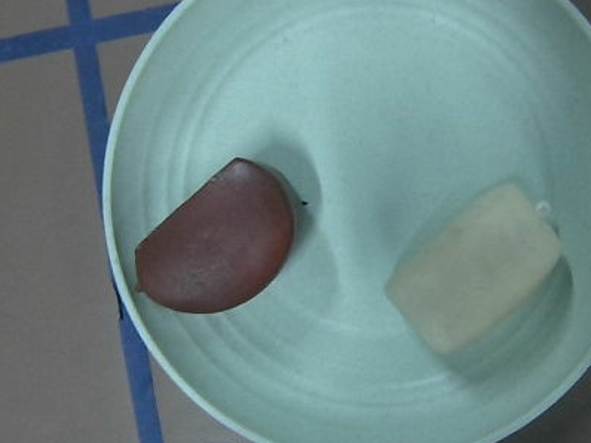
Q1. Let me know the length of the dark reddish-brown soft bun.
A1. 5.9 centimetres.

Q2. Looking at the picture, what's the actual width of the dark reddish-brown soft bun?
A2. 4.1 centimetres.

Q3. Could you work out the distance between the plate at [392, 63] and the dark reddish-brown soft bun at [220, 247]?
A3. 9.7 centimetres.

